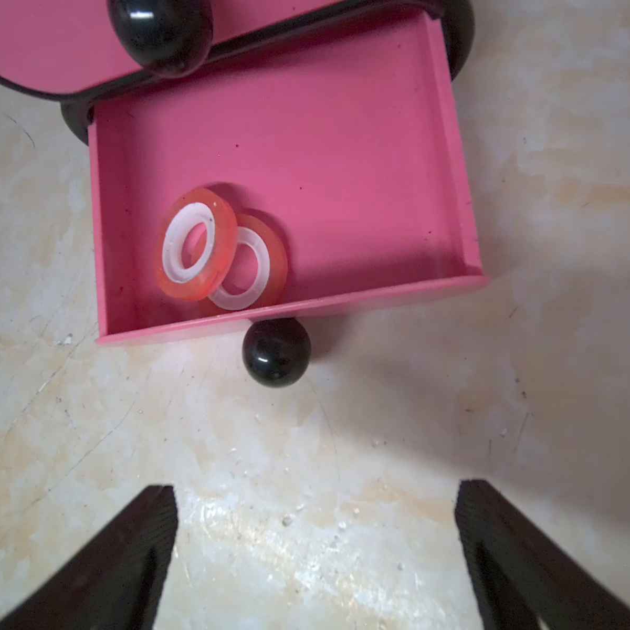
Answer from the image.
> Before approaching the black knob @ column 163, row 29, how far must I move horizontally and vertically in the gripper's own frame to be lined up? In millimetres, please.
left: 45mm, up: 111mm
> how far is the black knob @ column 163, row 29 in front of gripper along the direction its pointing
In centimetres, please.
6.6cm
